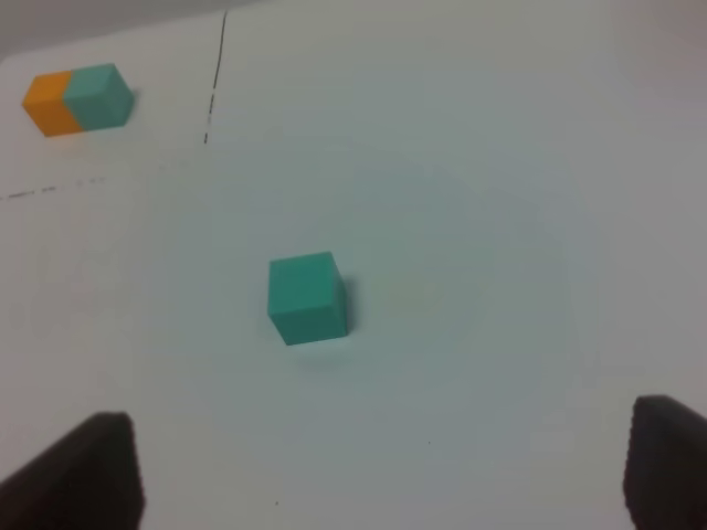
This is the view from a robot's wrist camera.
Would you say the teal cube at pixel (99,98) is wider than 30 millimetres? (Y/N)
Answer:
Y
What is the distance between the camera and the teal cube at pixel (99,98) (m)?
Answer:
Approx. 0.584 metres
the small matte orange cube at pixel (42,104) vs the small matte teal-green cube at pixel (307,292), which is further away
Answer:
The small matte orange cube
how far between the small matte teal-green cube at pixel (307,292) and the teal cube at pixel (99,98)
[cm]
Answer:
Approx. 30.9 centimetres
